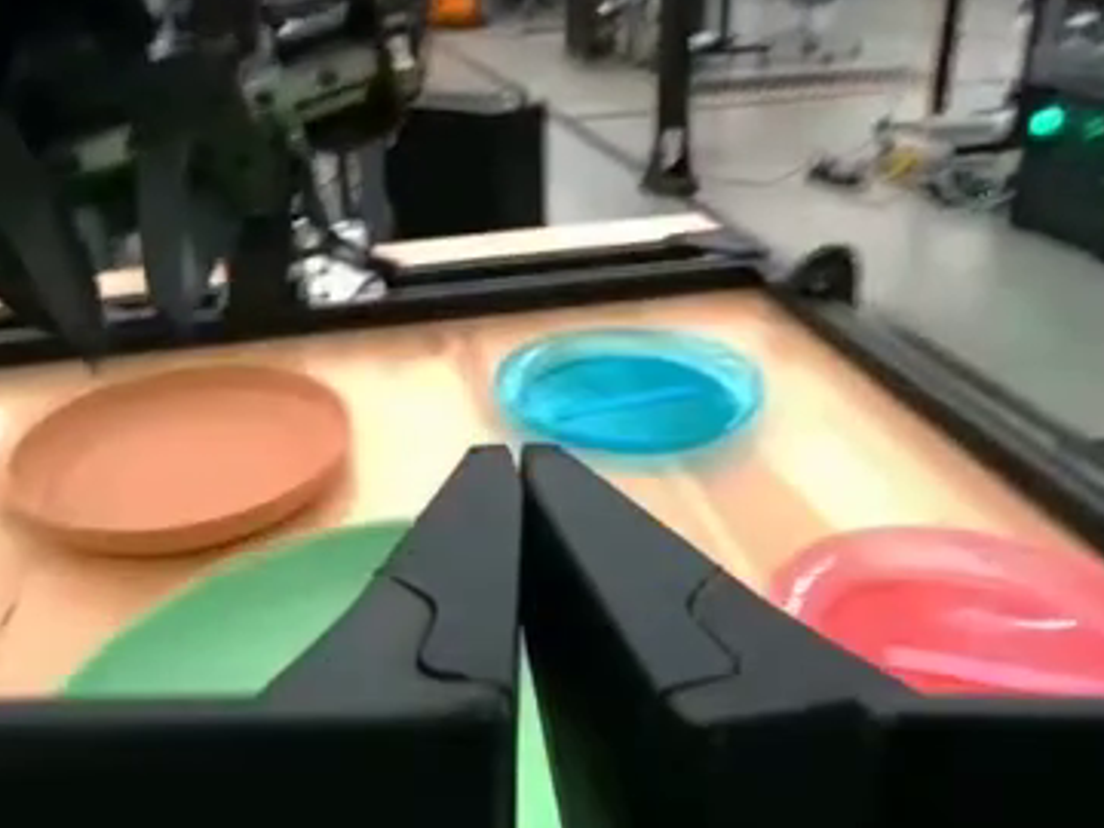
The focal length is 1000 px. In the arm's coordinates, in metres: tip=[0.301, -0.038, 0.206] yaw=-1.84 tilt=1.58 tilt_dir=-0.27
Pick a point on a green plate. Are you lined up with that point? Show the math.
Green plate: at (234, 630)
Where the gripper would land if lowered straight down: below the picture
Gap right in the picture: about -0.096 m
Gap up in the picture: about 0.256 m
Picture right, in the arm's axes = (cos(yaw), sin(yaw)) = (cos(-1.84), sin(-1.84)) = (-0.266, -0.964)
Picture up, in the arm's axes = (-sin(yaw), cos(yaw)) = (0.964, -0.266)
Move = gap right * picture right + gap up * picture up = -0.096 * (-0.266, -0.964) + 0.256 * (0.964, -0.266) = (0.272, 0.024) m
New position = tip + move = (0.301, -0.038) + (0.272, 0.024) = (0.573, -0.014) m
Distance to move = sqrt(0.272^2 + 0.024^2) = 0.273 m
Lined up (within 0.02 m)? 0.273 >= 0.02, so no
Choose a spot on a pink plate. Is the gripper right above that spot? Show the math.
Pink plate: at (982, 614)
Where the gripper would land if lowered straight down: below the picture
Gap right in the picture: about 0.214 m
Gap up in the picture: about 0.251 m
Picture right, in the arm's axes = (cos(yaw), sin(yaw)) = (cos(-1.84), sin(-1.84)) = (-0.266, -0.964)
Picture up, in the arm's axes = (-sin(yaw), cos(yaw)) = (0.964, -0.266)
Move = gap right * picture right + gap up * picture up = 0.214 * (-0.266, -0.964) + 0.251 * (0.964, -0.266) = (0.185, -0.273) m
New position = tip + move = (0.301, -0.038) + (0.185, -0.273) = (0.486, -0.311) m
Distance to move = sqrt(0.185^2 + (-0.273)^2) = 0.330 m
Lined up (within 0.02 m)? 0.330 >= 0.02, so no
